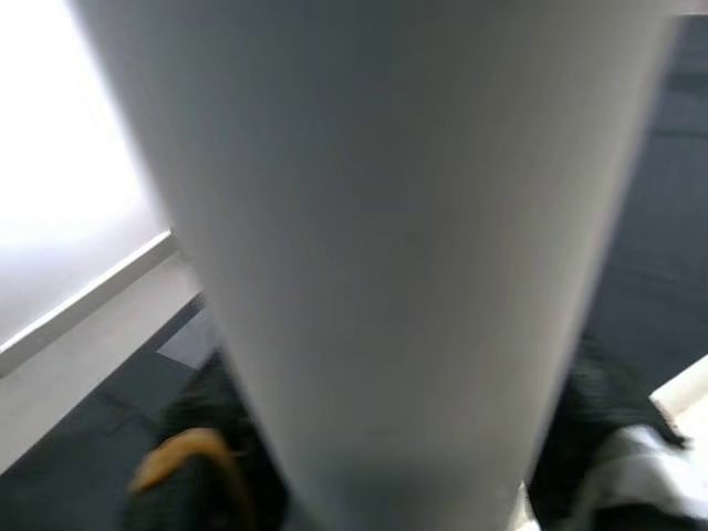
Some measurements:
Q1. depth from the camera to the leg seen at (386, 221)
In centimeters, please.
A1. 4.5 centimeters.

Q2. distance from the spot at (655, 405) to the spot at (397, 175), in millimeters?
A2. 56 millimeters.

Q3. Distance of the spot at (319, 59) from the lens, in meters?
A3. 0.038 meters.

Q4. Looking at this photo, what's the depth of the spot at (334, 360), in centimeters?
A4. 5.5 centimeters.

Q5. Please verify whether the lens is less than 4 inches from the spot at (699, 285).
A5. No.

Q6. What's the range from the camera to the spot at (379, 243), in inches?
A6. 1.8 inches.

